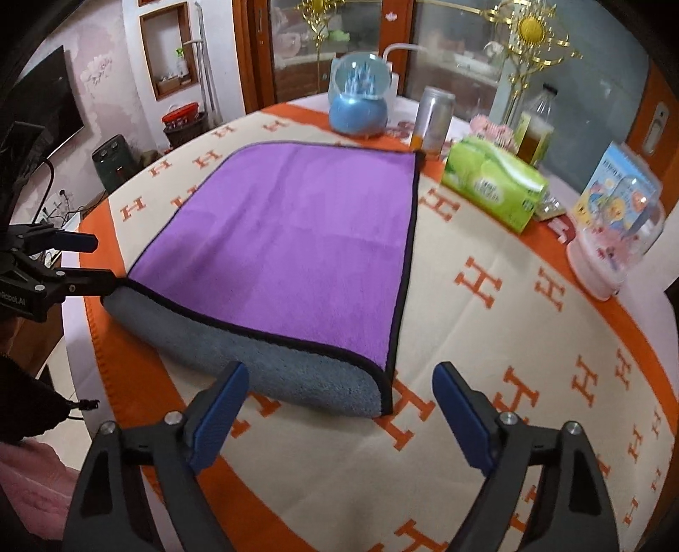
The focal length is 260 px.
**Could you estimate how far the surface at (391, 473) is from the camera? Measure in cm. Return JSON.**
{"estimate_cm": 14.7}

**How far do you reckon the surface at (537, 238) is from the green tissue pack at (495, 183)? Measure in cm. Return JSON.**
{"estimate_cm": 10.5}

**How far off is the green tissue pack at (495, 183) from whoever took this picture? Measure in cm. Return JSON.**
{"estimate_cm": 25.4}

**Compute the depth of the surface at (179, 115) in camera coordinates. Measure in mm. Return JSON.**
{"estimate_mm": 884}

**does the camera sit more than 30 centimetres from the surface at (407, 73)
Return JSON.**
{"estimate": true}

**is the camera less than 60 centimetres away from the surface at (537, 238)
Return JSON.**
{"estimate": true}

